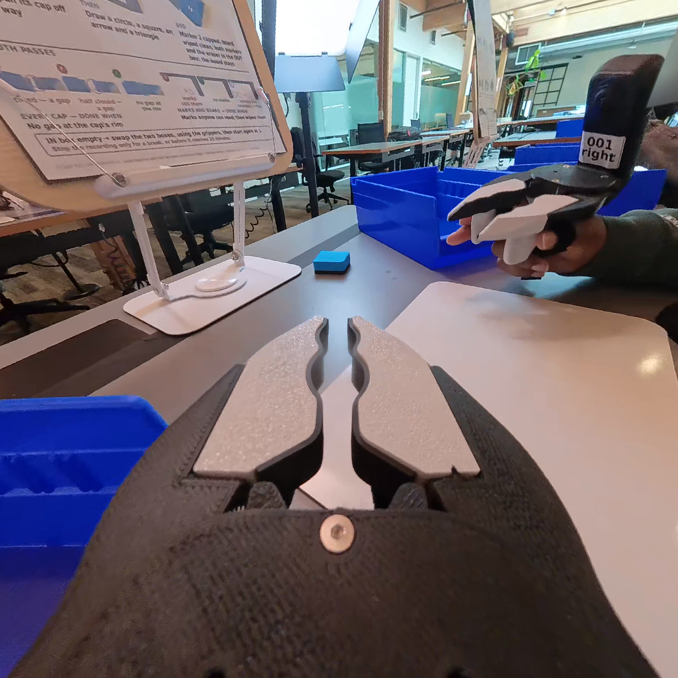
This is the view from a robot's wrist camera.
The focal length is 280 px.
- Measured from the camera, is pixel <343, 342> farther than pixel <625, 436>?
A. Yes
B. No
- A
- Calculate the distance from pixel <345, 30> to pixel <651, 448>.
A. 528 mm
B. 887 mm
C. 187 mm
D. 314 mm
- B
- Which is nearer to the camera, would you say: pixel <618, 398> or pixel <406, 272>?
A. pixel <406, 272>
B. pixel <618, 398>
- B
